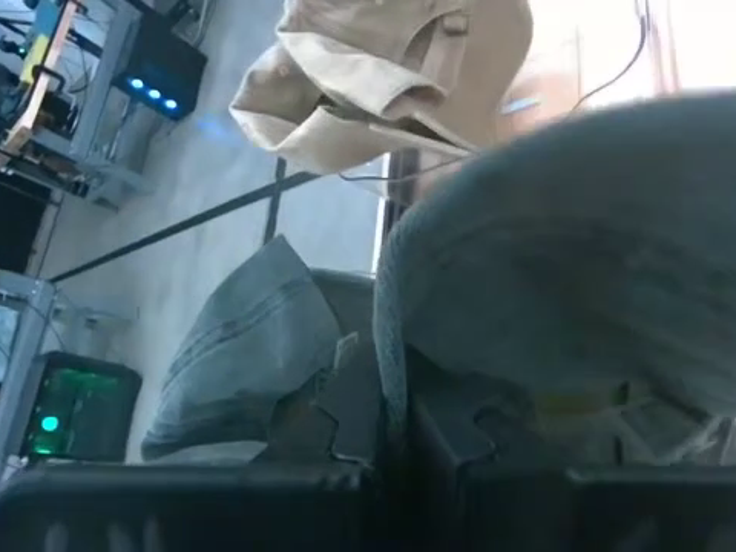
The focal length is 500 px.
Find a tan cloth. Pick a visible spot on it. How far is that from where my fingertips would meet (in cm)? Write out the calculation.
Where the fingertips would meet: pixel (388, 368), depth ≈ 11.0 cm
Tan cloth: pixel (385, 74), depth ≈ 34.5 cm
Ahead = object depth − fingertip depth = 34.5 − 11.0 = 23.5 cm
Right of the fingertips ≈ 2.0 cm
Down from the fingertips ≈ -16.3 cm
Total distance = √(ahead² + right² + down²) = √(23.5² + 2.0² + (-16.3)²) = 28.7 cm
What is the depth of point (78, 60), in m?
3.23
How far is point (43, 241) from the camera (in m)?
4.47
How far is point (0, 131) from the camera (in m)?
3.08
